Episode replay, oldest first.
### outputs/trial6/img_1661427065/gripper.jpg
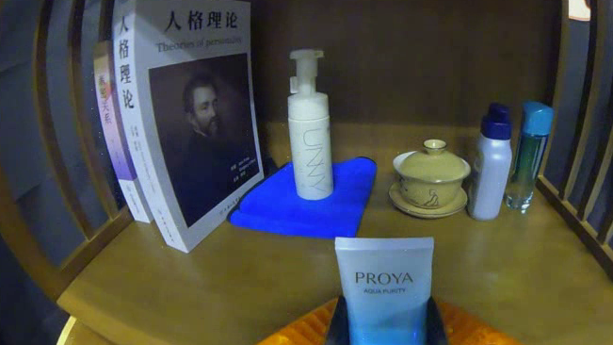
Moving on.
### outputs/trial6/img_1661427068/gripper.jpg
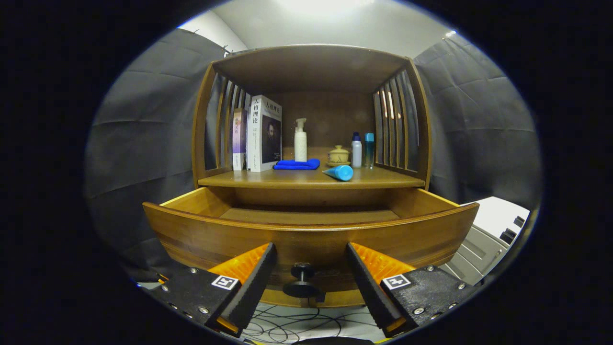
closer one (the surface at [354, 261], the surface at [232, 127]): surface at [354, 261]
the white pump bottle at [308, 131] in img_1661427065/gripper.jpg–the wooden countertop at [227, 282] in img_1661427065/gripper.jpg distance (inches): 7.1
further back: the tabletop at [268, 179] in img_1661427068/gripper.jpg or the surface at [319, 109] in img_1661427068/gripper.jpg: surface at [319, 109] in img_1661427068/gripper.jpg
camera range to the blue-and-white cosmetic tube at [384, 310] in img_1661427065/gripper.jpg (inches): 4.5
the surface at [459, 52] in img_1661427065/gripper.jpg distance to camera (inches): 12.7
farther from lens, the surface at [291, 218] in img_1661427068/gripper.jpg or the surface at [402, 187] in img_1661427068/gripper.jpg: surface at [291, 218] in img_1661427068/gripper.jpg
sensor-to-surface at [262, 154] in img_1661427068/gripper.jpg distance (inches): 17.3
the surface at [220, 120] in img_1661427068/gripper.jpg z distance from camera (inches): 14.8
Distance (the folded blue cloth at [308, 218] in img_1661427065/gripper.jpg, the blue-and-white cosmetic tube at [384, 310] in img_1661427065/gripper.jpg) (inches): 7.3
